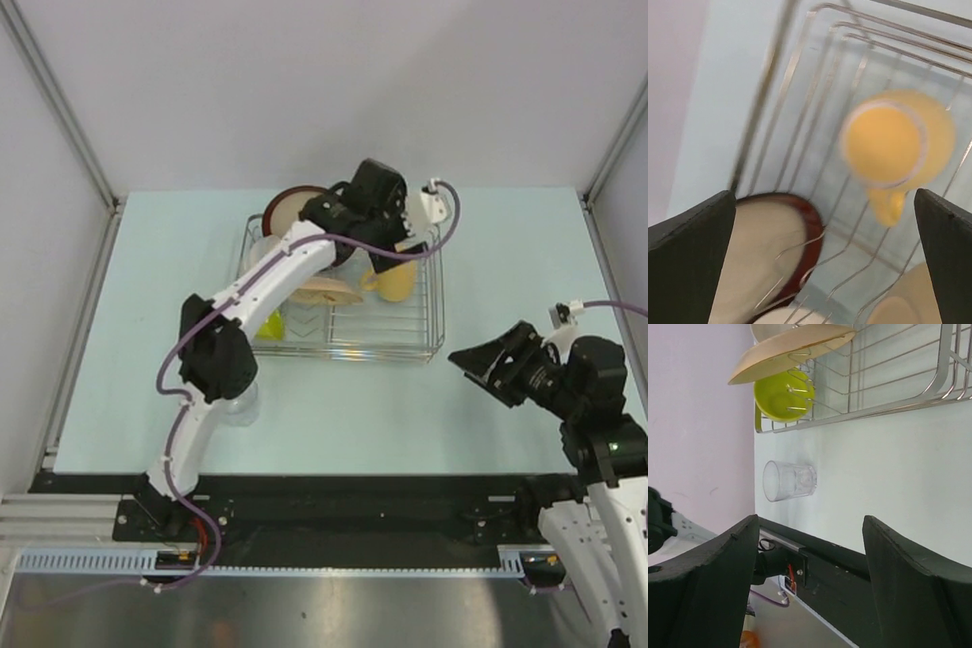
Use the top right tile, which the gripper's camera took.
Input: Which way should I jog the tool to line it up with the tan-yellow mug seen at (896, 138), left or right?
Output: right
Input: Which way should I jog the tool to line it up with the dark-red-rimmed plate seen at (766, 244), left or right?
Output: left
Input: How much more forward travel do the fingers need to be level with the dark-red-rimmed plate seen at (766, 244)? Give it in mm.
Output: 44
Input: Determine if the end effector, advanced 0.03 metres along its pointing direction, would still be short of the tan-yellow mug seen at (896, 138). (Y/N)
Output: Y
